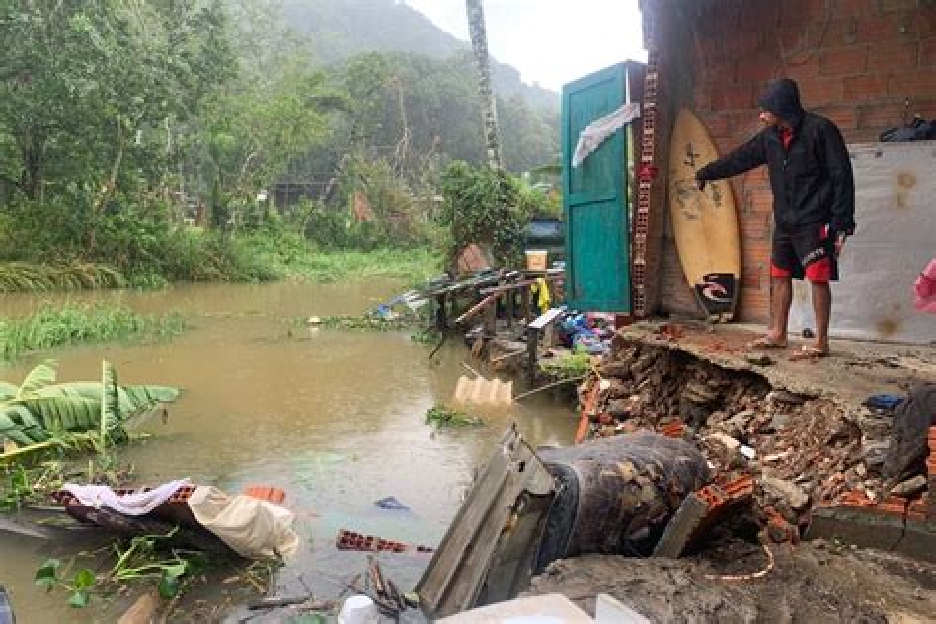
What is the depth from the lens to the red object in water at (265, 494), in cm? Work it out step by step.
Edges: (245, 488), (285, 499)
Real size across the line of sight: about 30.8 cm
Size in the image = sqrt((285 - 245)^2 + (499 - 488)^2) = 41 px
Focal length: about 870 px
Distance = focal length * real size / size in the image = 870 * 30.8 / 41 = 653.6 cm
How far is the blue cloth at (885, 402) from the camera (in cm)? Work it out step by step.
Edges: (864, 400), (902, 400)
Real size across the line of sight: about 18.2 cm
Size in the image = 902 - 864 = 38 px
Distance = focal length * real size / size in the image = 870 * 18.2 / 38 = 416.7 cm
